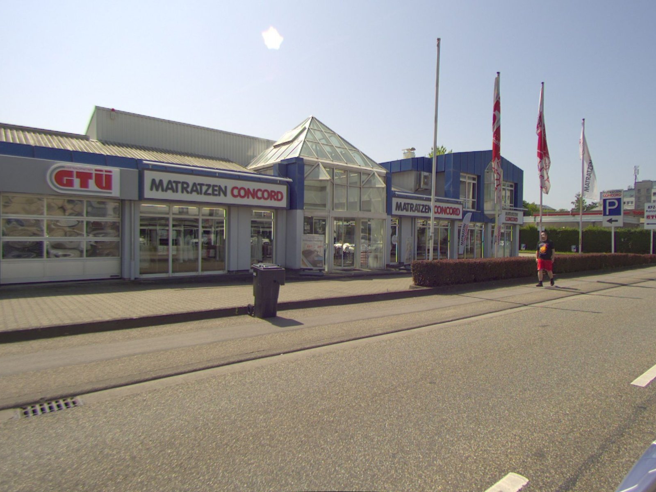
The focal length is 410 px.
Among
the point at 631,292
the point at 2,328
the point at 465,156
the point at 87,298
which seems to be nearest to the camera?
the point at 2,328

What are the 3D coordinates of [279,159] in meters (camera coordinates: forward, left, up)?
(17.71, 2.12, 3.61)

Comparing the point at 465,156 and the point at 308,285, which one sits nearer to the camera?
the point at 308,285

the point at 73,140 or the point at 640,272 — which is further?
the point at 640,272

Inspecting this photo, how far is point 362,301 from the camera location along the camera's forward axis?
30.5ft

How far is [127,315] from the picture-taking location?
7338 millimetres

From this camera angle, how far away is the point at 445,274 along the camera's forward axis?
11.7 meters

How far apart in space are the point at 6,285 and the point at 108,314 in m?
6.59

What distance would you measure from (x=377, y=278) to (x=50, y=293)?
10.3m

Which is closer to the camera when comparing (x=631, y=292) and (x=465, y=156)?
(x=631, y=292)

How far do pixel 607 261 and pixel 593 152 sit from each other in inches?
219

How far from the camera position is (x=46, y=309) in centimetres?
796

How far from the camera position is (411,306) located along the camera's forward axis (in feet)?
29.8

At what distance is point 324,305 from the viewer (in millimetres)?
8563

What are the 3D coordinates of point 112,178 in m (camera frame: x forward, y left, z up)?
(12.37, 6.46, 1.96)

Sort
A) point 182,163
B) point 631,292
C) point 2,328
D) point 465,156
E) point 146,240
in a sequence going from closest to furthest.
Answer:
point 2,328 → point 631,292 → point 146,240 → point 182,163 → point 465,156

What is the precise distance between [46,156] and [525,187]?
29.2 m

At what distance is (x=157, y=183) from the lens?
13.3 m

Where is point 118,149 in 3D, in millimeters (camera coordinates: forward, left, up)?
(16143, 8180, 3665)

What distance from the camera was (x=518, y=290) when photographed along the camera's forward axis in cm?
1221

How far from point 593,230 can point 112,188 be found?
48034 millimetres

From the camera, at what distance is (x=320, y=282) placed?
13918 millimetres

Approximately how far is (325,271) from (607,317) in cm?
1038
